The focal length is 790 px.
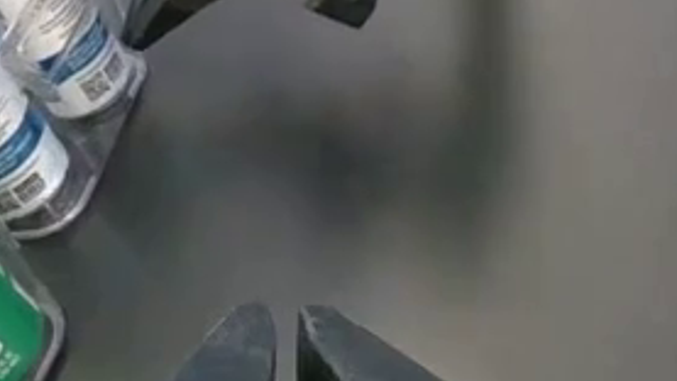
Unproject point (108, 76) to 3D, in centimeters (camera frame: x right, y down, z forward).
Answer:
(-12.9, -6.4, 42.9)

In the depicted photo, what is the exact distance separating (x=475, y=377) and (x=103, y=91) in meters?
0.254

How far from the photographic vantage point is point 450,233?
34.5cm

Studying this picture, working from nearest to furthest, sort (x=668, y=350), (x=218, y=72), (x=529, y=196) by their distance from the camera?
(x=668, y=350), (x=529, y=196), (x=218, y=72)

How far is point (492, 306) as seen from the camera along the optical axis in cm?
31.8

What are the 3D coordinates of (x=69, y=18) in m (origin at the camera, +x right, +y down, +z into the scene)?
(-0.138, -0.089, 0.392)

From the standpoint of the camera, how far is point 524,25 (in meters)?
0.417

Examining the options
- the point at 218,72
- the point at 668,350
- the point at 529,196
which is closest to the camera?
the point at 668,350

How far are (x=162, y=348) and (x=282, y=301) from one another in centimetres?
5.6

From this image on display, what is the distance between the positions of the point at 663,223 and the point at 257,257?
16.4 centimetres

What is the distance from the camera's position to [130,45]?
412 millimetres

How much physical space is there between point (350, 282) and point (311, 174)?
0.068 m

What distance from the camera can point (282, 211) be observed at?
37.4cm

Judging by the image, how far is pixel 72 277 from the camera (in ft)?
1.243

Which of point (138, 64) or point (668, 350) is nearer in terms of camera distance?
point (668, 350)

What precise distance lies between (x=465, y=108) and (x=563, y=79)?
45 mm

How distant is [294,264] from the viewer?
0.352m

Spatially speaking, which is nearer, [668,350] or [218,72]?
[668,350]

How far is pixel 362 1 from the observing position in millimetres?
373

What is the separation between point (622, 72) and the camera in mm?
381

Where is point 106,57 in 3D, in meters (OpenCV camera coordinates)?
(-0.129, -0.074, 0.424)

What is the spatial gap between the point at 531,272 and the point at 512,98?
3.83 inches
